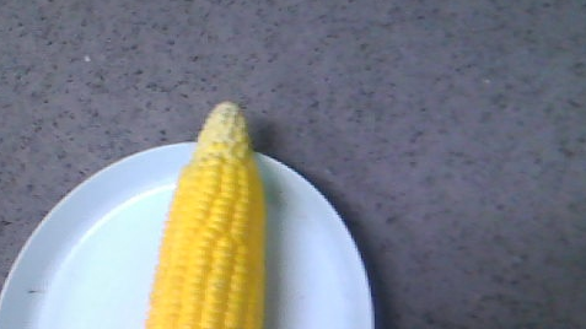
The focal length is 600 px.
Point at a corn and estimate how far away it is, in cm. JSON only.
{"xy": [208, 290], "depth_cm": 23.8}
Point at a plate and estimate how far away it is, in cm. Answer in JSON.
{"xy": [71, 308], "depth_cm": 30.6}
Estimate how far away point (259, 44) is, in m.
0.321
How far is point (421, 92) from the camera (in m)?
0.282
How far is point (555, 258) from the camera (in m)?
0.243
